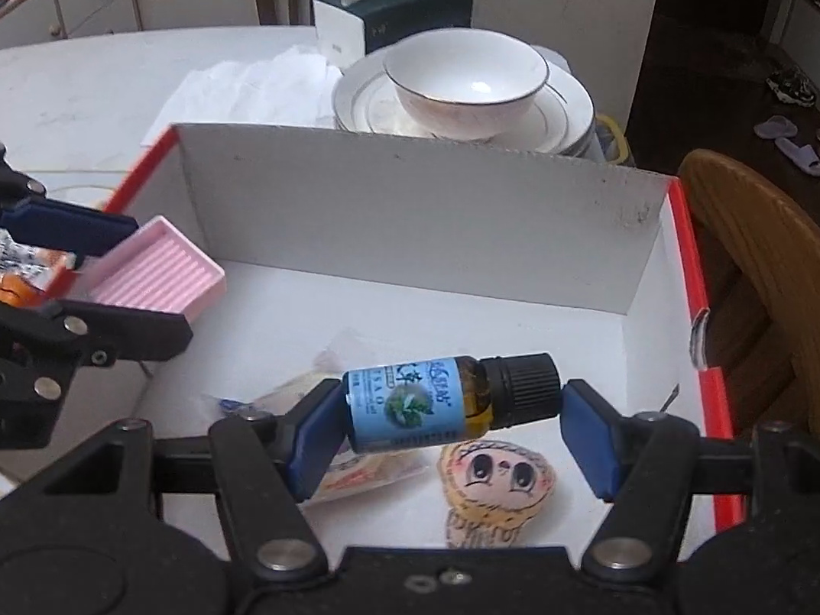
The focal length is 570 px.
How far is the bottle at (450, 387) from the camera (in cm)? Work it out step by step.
Physical size ≈ 2.1 cm
Endpoints: (447, 358), (458, 441)
Size in the image = √((458 - 447)² + (441 - 358)²) = 84 px
Distance from the camera = focal length × physical size / size in the image = 570 × 2.1 / 84 = 14.2 cm
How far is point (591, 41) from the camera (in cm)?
127.1
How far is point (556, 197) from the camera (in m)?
0.291
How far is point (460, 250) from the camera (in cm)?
32.7
